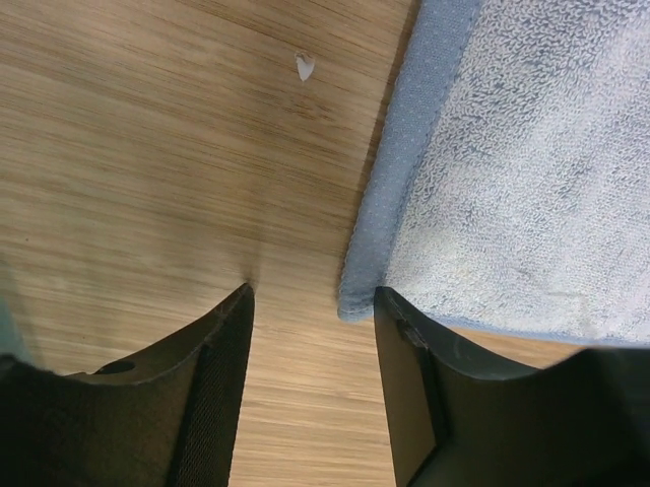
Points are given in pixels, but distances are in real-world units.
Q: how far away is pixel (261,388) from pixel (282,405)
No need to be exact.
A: 18 mm
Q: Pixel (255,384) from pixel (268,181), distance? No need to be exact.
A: 103 mm
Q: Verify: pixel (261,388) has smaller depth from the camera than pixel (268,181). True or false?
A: False
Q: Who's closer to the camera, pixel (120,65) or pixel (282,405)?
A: Pixel (120,65)
